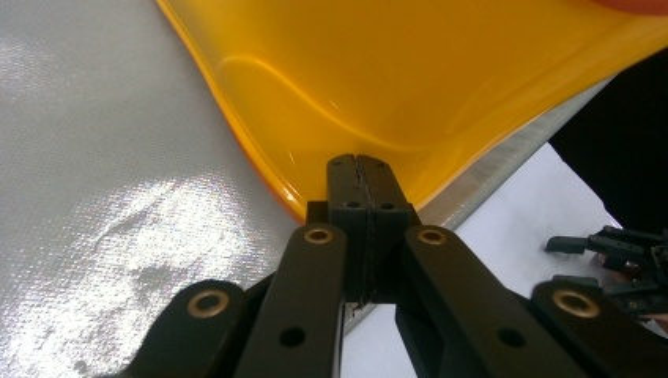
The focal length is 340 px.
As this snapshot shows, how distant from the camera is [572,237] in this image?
41.5 centimetres

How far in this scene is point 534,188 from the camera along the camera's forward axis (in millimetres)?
457

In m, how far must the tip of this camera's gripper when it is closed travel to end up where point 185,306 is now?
0.063

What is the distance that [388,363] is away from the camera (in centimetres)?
30.7

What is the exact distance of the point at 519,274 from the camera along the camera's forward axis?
393mm

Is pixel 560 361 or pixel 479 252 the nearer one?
pixel 560 361

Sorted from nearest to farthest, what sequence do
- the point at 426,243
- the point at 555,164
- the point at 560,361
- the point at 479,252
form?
the point at 560,361 → the point at 426,243 → the point at 479,252 → the point at 555,164

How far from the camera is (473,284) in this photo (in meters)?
0.062

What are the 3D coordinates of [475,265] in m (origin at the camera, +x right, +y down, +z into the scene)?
(0.028, 0.015, 0.068)

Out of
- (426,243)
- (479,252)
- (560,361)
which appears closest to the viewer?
(560,361)

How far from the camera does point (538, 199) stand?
1.481 feet

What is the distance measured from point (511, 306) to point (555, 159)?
1.744ft

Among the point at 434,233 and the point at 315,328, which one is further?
the point at 434,233

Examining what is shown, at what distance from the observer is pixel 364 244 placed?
0.086 meters

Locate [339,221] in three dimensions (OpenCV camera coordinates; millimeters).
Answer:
(1, 8, 86)

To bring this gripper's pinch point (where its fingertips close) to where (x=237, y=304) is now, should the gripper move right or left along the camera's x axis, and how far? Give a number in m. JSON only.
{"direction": "left", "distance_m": 0.022}

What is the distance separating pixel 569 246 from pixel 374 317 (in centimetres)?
26.3

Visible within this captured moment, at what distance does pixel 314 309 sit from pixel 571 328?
0.041 metres

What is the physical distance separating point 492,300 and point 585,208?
1.741 ft

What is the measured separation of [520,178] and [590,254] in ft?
0.434

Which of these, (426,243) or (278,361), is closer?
(278,361)

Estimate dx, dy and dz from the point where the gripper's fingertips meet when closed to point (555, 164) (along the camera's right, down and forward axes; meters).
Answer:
(0.315, -0.031, 0.384)

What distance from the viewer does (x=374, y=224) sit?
0.278 feet

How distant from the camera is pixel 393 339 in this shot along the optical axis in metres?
0.316

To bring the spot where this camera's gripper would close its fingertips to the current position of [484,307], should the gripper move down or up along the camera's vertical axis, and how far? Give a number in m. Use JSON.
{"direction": "down", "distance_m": 0.024}

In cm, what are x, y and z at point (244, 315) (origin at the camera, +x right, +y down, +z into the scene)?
(-1.6, 2.2, 6.0)
